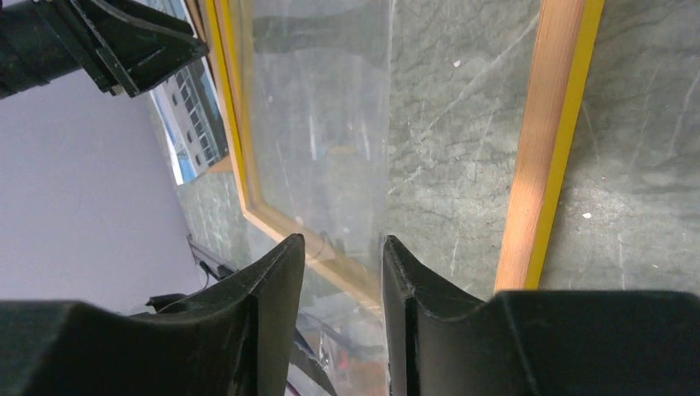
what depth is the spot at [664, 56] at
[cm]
The camera is 12.5 cm from the spot at [664, 56].
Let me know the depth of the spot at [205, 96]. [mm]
The depth is 445 mm.
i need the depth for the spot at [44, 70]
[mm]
Roughly 284 mm.
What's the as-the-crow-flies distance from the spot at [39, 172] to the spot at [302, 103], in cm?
roughly 61.8 cm
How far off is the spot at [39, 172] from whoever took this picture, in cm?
63.1 cm.
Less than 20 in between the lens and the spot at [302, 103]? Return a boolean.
true
